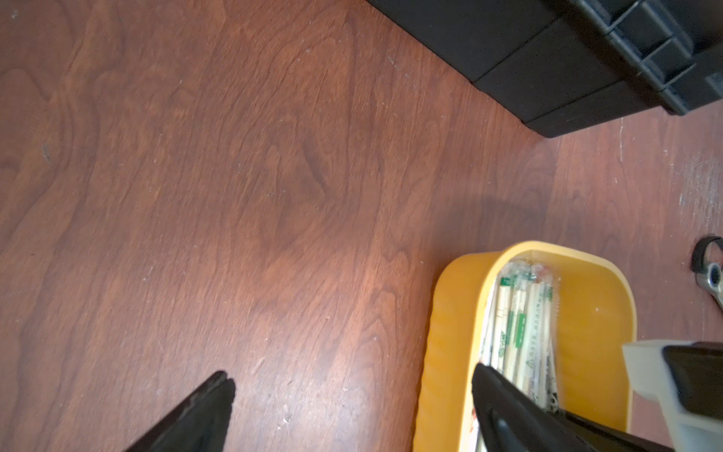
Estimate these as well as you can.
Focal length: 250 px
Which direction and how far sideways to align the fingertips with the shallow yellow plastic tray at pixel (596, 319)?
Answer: About 8.3 in right, I think.
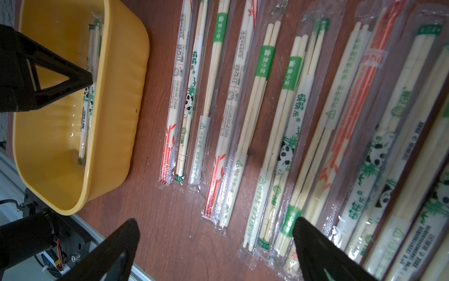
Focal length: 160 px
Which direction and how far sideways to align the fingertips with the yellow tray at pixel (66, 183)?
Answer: About 8.6 in left, I think.
